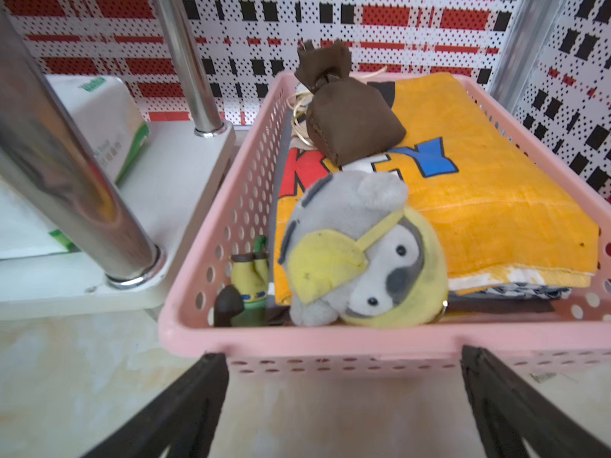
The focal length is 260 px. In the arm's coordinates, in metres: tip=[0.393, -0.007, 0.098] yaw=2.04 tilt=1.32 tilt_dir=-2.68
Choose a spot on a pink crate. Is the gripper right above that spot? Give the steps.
Pink crate: pixel (370, 342)
Where the gripper would land: (340, 434)
Gap right in the image ≈ 0.011 m
Gap up in the image ≈ 0.013 m
Image right, in the arm's axes = (cos(yaw), sin(yaw)) = (cos(2.04), sin(2.04)) = (-0.452, 0.892)
Image up, in the arm's axes = (-sin(yaw), cos(yaw)) = (-0.892, -0.452)
Move = gap right · image right + gap up · image up = 0.011 · (-0.452, 0.892) + 0.013 · (-0.892, -0.452) = (-0.017, 0.004) m
Target = tip + move = (0.393, -0.007) + (-0.017, 0.004) = (0.376, -0.003) m
Distance to move = √((-0.017)² + 0.004²) = 0.017 m
Lined up (within 0.02 m)? 0.017 < 0.02, so yes
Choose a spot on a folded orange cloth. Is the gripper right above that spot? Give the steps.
Folded orange cloth: pixel (490, 190)
Where the gripper would land: (340, 434)
Gap right in the image ≈ 0.102 m
Gap up in the image ≈ 0.112 m
Image right, in the arm's axes = (cos(yaw), sin(yaw)) = (cos(2.04), sin(2.04)) = (-0.452, 0.892)
Image up, in the arm's axes = (-sin(yaw), cos(yaw)) = (-0.892, -0.452)
Move = gap right · image right + gap up · image up = 0.102 · (-0.452, 0.892) + 0.112 · (-0.892, -0.452) = (-0.146, 0.040) m
Target = tip + move = (0.393, -0.007) + (-0.146, 0.040) = (0.247, 0.033) m
Distance to move = √((-0.146)² + 0.040²) = 0.151 m
Lined up (within 0.02 m)? 0.151 ≥ 0.02, so no
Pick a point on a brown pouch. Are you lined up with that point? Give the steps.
Brown pouch: pixel (351, 118)
Where the gripper would land: (340, 434)
Gap right in the image ≈ 0.005 m
Gap up in the image ≈ 0.170 m
Image right, in the arm's axes = (cos(yaw), sin(yaw)) = (cos(2.04), sin(2.04)) = (-0.452, 0.892)
Image up, in the arm's axes = (-sin(yaw), cos(yaw)) = (-0.892, -0.452)
Move = gap right · image right + gap up · image up = 0.005 · (-0.452, 0.892) + 0.170 · (-0.892, -0.452) = (-0.154, -0.072) m
Target = tip + move = (0.393, -0.007) + (-0.154, -0.072) = (0.239, -0.079) m
Distance to move = √((-0.154)² + (-0.072)²) = 0.170 m
Lined up (within 0.02 m)? 0.170 ≥ 0.02, so no
